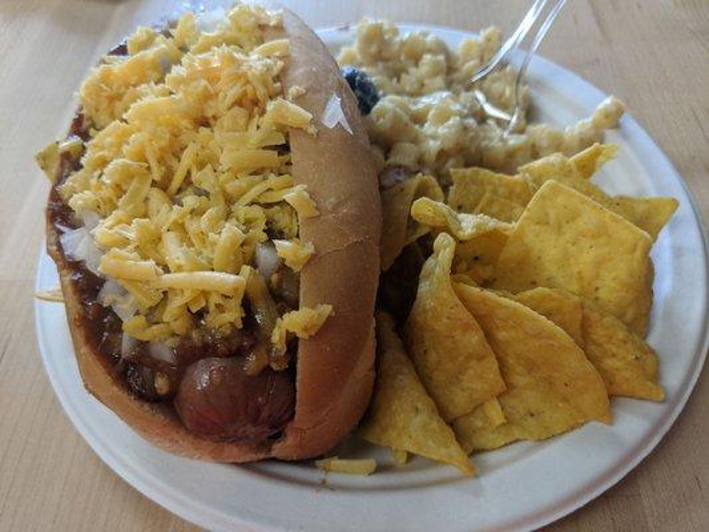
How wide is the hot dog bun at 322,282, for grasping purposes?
In reality, the hot dog bun at 322,282 is 9 cm wide.
